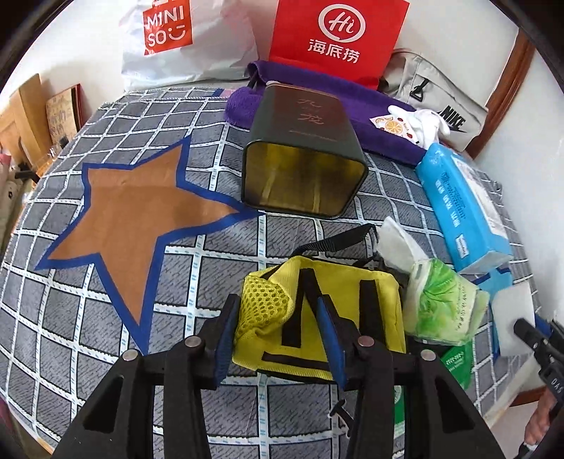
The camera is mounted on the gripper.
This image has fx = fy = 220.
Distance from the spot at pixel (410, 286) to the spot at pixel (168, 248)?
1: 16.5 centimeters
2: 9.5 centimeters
1
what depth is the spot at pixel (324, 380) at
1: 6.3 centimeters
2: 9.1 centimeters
2
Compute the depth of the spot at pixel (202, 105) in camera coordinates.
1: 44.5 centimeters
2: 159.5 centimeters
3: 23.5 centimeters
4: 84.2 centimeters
3
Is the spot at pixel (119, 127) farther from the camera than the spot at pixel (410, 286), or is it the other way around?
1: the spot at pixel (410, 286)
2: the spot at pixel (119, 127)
2
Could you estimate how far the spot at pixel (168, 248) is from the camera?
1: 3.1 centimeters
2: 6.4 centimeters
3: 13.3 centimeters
3
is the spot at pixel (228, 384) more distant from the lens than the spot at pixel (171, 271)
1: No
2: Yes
1
